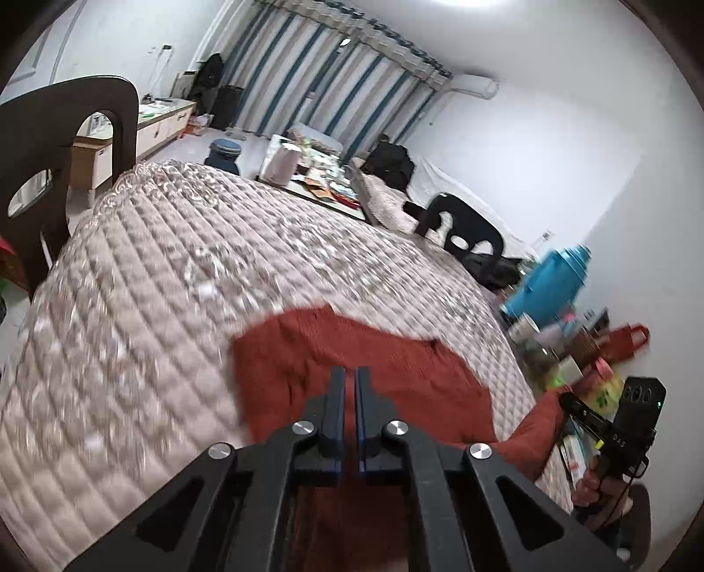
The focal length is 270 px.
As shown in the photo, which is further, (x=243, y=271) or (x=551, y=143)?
(x=551, y=143)

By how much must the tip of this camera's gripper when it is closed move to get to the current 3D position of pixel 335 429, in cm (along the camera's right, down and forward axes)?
(-0.4, 0.7, -4.9)

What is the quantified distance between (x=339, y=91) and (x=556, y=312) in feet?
13.301

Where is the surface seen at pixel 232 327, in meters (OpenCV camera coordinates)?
(-0.113, 0.024, 0.247)

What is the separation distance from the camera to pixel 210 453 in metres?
0.063

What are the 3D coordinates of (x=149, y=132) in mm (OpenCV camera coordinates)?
(-1428, -1231, 1259)

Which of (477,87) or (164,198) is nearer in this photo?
(164,198)

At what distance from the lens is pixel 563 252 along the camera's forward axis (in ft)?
2.134

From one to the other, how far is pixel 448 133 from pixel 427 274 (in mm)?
3499

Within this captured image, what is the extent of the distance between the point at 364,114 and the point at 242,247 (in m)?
4.205

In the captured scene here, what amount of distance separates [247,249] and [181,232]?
9.5 centimetres

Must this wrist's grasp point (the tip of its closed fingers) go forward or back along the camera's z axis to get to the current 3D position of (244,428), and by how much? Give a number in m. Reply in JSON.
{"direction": "forward", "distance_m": 0.057}

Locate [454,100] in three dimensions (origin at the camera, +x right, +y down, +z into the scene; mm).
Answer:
(1604, -3044, 2984)

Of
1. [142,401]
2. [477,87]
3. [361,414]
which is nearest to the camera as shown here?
[361,414]

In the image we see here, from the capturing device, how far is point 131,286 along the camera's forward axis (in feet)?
0.672

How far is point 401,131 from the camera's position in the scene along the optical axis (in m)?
3.708

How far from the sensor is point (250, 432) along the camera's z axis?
0.186 meters

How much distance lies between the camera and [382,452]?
0.075 metres

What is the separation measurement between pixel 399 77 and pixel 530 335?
13.815 ft

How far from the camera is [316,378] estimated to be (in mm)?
229

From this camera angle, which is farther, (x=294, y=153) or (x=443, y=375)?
(x=294, y=153)

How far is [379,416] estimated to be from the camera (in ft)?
0.293

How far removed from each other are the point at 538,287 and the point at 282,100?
13.270ft

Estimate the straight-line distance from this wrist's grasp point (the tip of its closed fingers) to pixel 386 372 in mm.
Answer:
182

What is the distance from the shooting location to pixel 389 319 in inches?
15.88

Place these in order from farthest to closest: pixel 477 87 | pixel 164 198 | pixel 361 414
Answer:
pixel 477 87
pixel 164 198
pixel 361 414

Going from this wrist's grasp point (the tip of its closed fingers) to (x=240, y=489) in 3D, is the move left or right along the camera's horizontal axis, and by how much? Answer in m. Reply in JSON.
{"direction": "left", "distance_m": 0.031}
